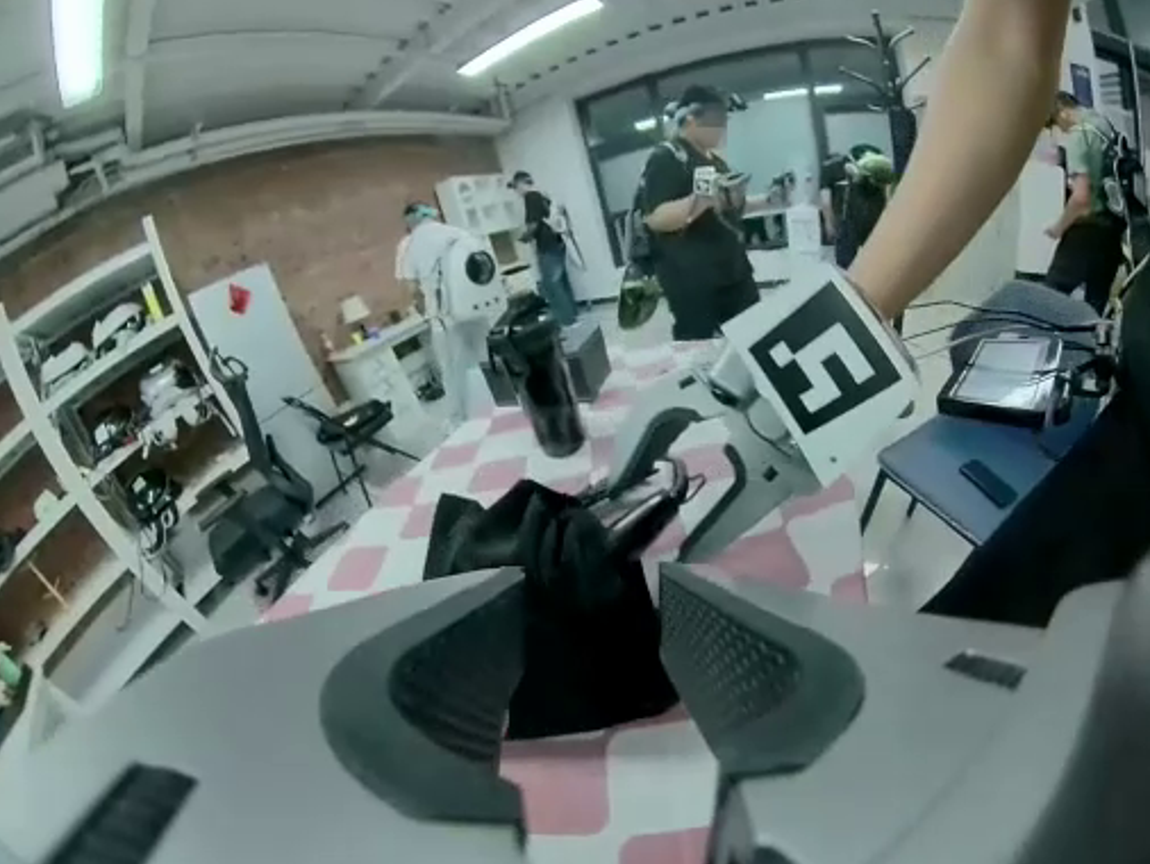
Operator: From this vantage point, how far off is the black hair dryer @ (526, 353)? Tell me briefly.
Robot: The black hair dryer @ (526, 353) sits 37.9 cm from the camera.
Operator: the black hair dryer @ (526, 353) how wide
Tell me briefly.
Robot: The black hair dryer @ (526, 353) has a width of 6.8 cm.
